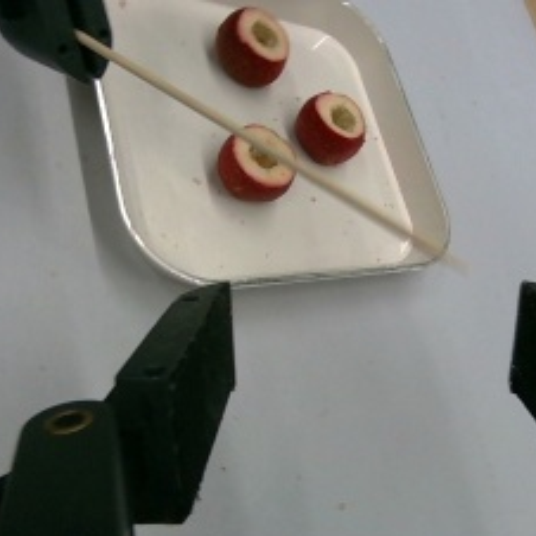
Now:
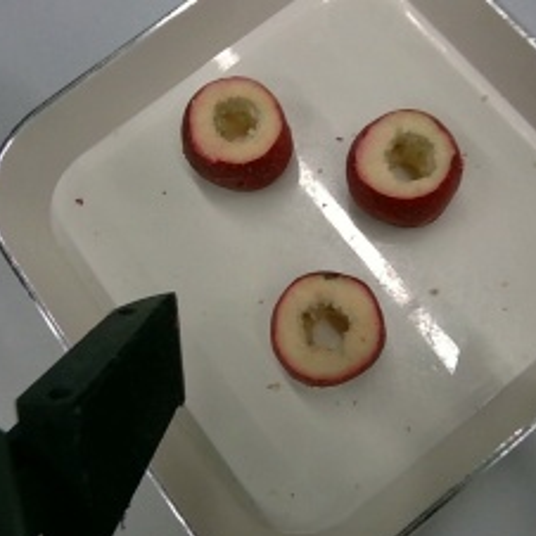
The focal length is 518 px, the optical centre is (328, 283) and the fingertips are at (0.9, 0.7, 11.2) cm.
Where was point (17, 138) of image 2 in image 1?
out of view
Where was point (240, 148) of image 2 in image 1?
[260, 47]
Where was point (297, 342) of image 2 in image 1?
[245, 151]
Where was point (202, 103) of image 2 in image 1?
[250, 14]
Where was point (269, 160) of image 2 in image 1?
[269, 67]
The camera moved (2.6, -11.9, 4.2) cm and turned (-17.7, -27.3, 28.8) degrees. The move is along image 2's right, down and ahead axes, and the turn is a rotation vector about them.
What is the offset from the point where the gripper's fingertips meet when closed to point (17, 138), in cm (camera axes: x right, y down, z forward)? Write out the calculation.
In image 1: out of view, so can't triangulate
Estimated depth ≈ 14.5 cm
Right of the camera = (x − centre x) × depth ÷ focal length = (17 − 328) × 14.5 ÷ 518 = -8.7 cm
Down from the camera = (y − centre y) × depth ÷ focal length = (138 − 283) × 14.5 ÷ 518 = -4.1 cm
Offset = (right, down, depth) − fingertips = (-8.7, -4.1, 14.5) − (0.9, 0.7, 11.2) = (-9.6, -4.8, 3.3) cm
Would the fingertips close on that exact spot? no
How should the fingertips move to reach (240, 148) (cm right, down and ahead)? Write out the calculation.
In image 1: (260, 47)
Lens distortion: small
Without the rotation = (260, 47) rotated by (17.7, 27.3, -28.8) degrees = (339, -165)
Disparity in y = -165 − 148 = -313 px
Pixels from centre = -165 − 283 = -448 px
Depth = (focal length × move down − pixels from centre × move ahead) ÷ disparity = (518 × (-11.9) − (-448) × 4.2) ÷ (-313) = (-6164.2 − (-1881.6)) ÷ (-313) = -4282.6 ÷ (-313) = 13.7 cm
Right of the camera = (x − centre x) × depth ÷ focal length = (240 − 328) × 13.7 ÷ 518 = -2.3 cm
Down from the camera = (y − centre y) × depth ÷ focal length = (148 − 283) × 13.7 ÷ 518 = -3.6 cm
Offset = (right, down, depth) − fingertips = (-2.3, -3.6, 13.7) − (0.9, 0.7, 11.2) = (-3.2, -4.3, 2.5) cm
Would the fingertips close on that exact spot? no
